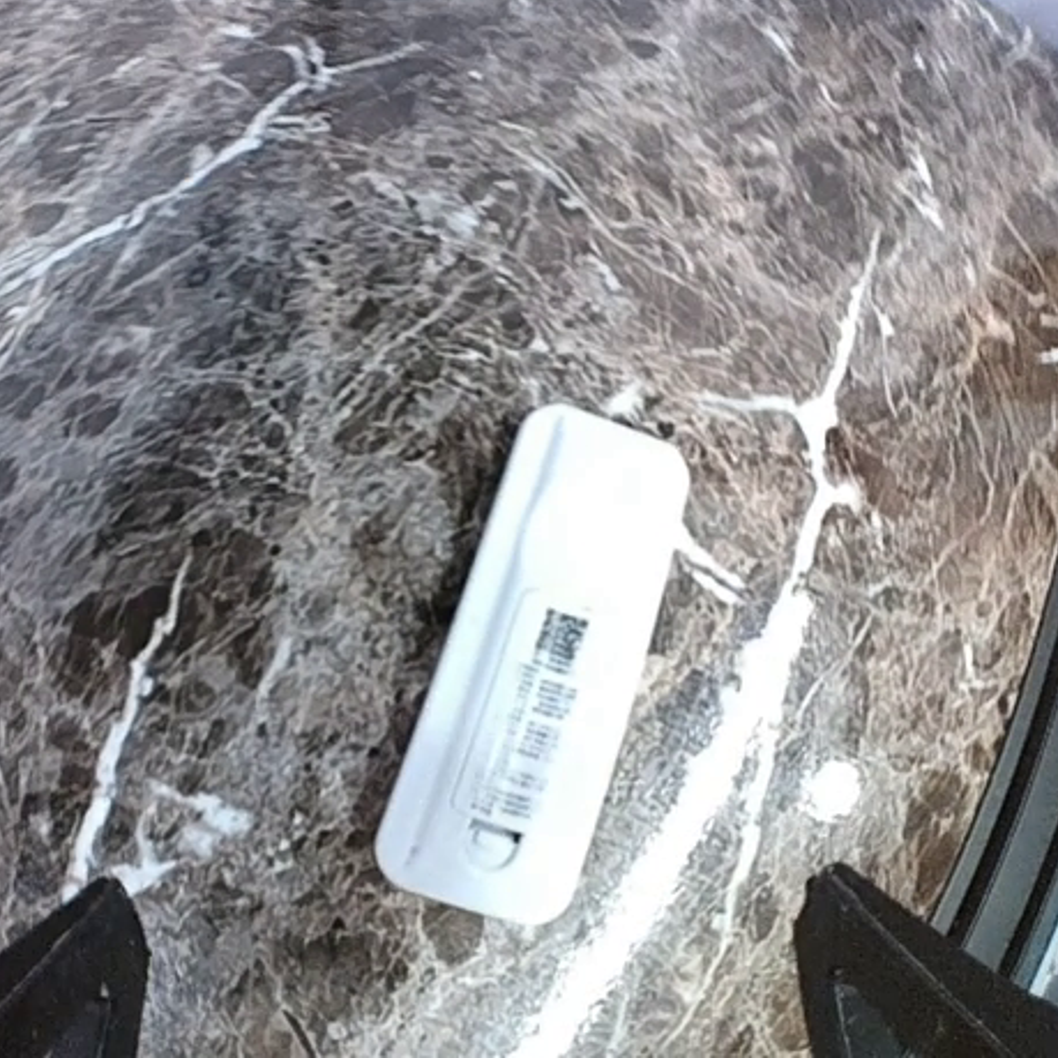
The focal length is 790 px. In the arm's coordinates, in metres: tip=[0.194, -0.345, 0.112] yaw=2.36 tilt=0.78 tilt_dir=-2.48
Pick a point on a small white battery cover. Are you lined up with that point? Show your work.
Small white battery cover: at (487, 828)
Where the gripper would land if it went straight down: (429, 868)
Gap right in the picture ≈ 0.013 m
Gap up in the picture ≈ 0.009 m
Picture right, in the arm's axes = (cos(yaw), sin(yaw)) = (cos(2.36), sin(2.36)) = (-0.710, 0.704)
Picture up, in the arm's axes = (-sin(yaw), cos(yaw)) = (-0.704, -0.710)
Move = gap right × picture right + gap up × picture up = 0.013 × (-0.710, 0.704) + 0.009 × (-0.704, -0.710) = (-0.016, 0.003) m
Goal = tip + move = (0.194, -0.345) + (-0.016, 0.003) = (0.178, -0.342) m
Distance to move = √((-0.016)² + 0.003²) = 0.016 m
Lined up (within 0.02 m)? 0.016 < 0.02, so yes
